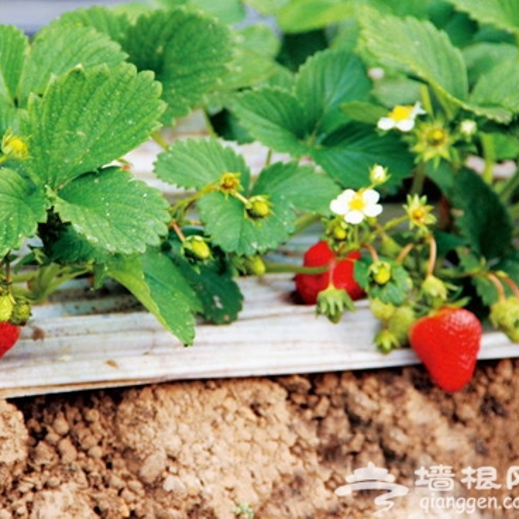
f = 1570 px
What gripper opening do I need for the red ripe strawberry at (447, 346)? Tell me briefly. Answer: 34 mm wide.
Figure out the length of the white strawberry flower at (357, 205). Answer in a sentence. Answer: It measures roughly 23 mm.
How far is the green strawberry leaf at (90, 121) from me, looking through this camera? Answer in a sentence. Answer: It's about 708 mm away.
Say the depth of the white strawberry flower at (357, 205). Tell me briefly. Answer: Estimated at 760 mm.
